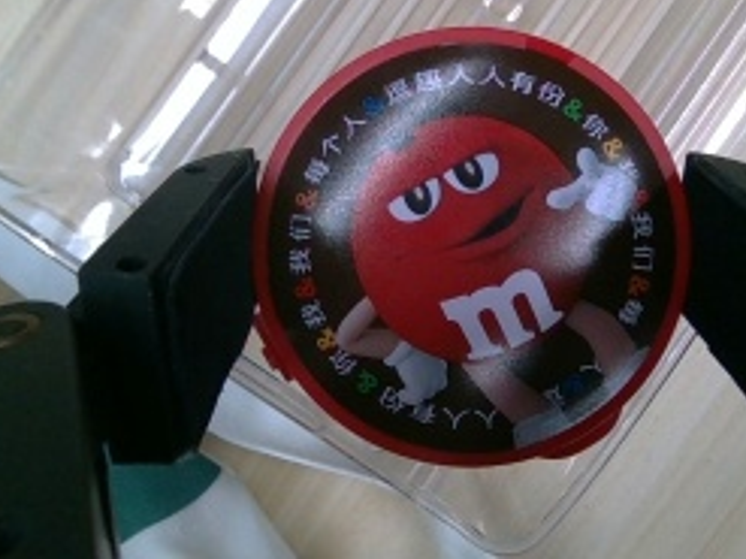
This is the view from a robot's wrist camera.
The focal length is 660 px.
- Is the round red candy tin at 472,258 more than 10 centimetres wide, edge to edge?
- no
